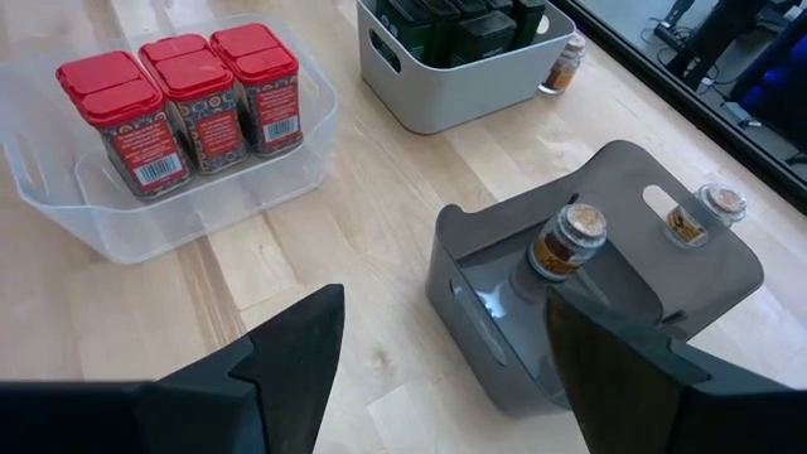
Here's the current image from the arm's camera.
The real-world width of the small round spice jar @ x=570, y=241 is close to 0.040 metres.
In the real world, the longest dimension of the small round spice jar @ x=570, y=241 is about 0.065 metres.
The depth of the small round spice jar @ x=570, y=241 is 0.293 metres.
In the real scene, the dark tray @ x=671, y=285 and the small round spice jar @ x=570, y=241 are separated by 0.102 metres, point to point.
